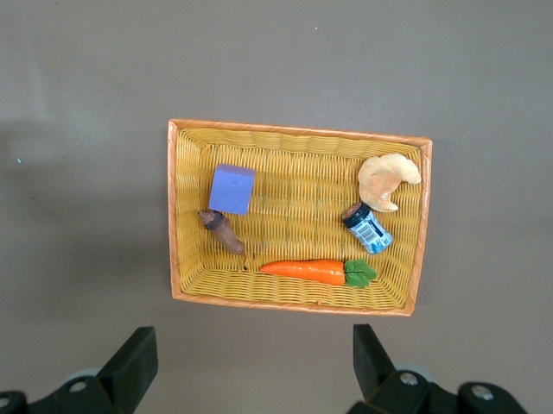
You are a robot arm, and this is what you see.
Estimate how much forward motion is left before the fingertips draw even with the yellow basket near (306, 167).
=> 40.6 cm
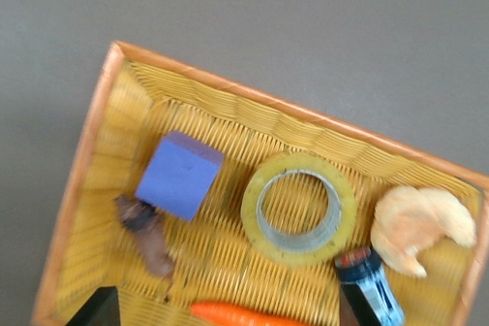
Estimate how much forward motion is left before the fingertips draw even with the tape near (309, 248).
=> 20.0 cm
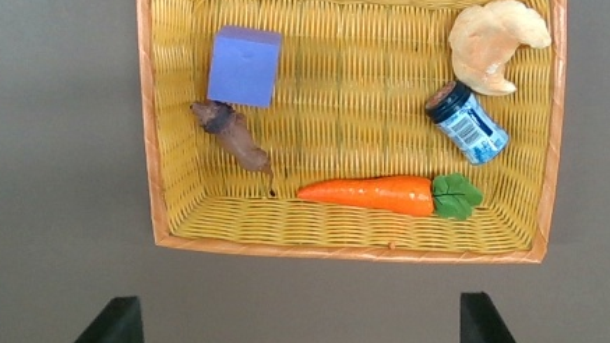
Estimate how much forward motion is left before the fingertips draw even with the yellow basket near (366, 27).
=> 40.3 cm
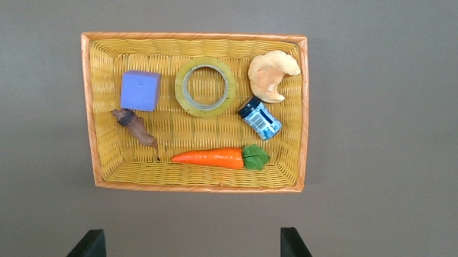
Estimate how much forward motion is left before the fingertips draw even with the tape near (204, 111).
=> 39.1 cm
